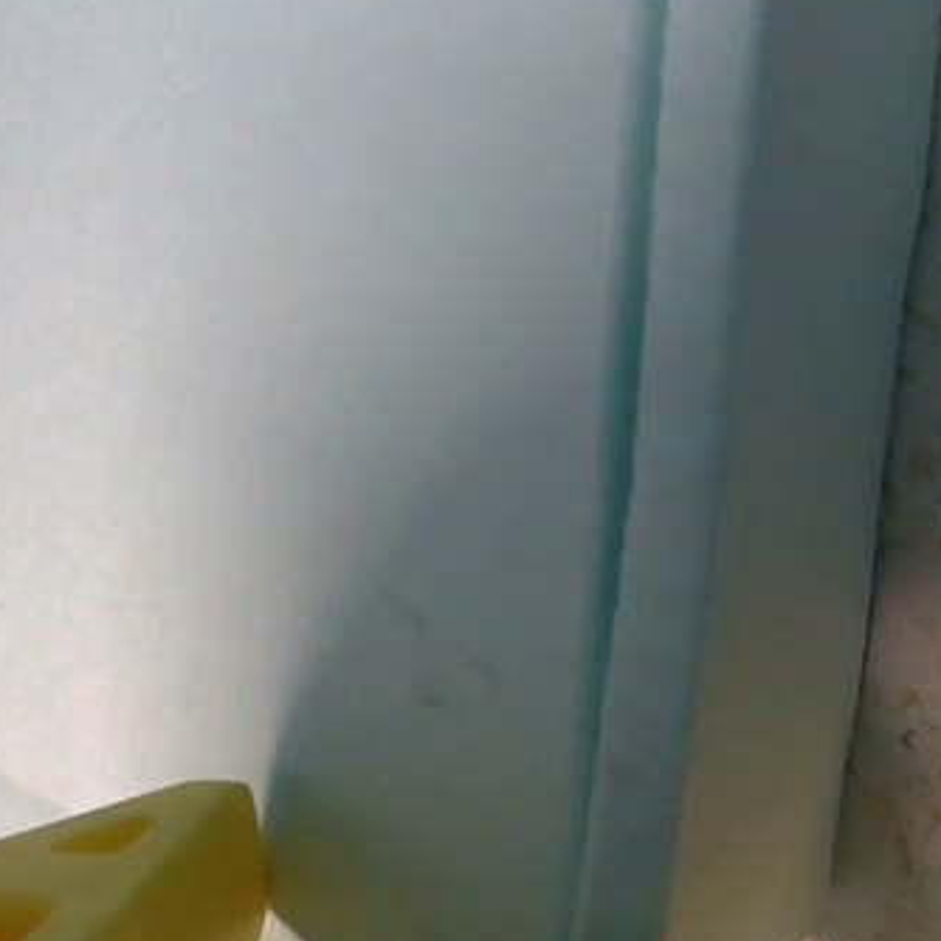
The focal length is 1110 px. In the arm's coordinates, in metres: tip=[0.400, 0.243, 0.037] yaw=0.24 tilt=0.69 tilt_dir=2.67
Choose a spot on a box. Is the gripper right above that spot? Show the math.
Box: pixel (221, 246)
Spot straight below the gripper: (634, 835)
Gap right in the picture ≈ -0.028 m
Gap up in the picture ≈ 0.050 m
Picture right, in the arm's axes = (cos(yaw), sin(yaw)) = (cos(0.24), sin(0.24)) = (0.971, 0.238)
Picture up, in the arm's axes = (-sin(yaw), cos(yaw)) = (-0.238, 0.971)
Move = gap right × picture right + gap up × picture up = -0.028 × (0.971, 0.238) + 0.050 × (-0.238, 0.971) = (-0.039, 0.042) m
Goal = tip + move = (0.400, 0.243) + (-0.039, 0.042) = (0.361, 0.285) m
Distance to move = √((-0.039)² + 0.042²) = 0.057 m
Lined up (within 0.02 m)? 0.057 ≥ 0.02, so no
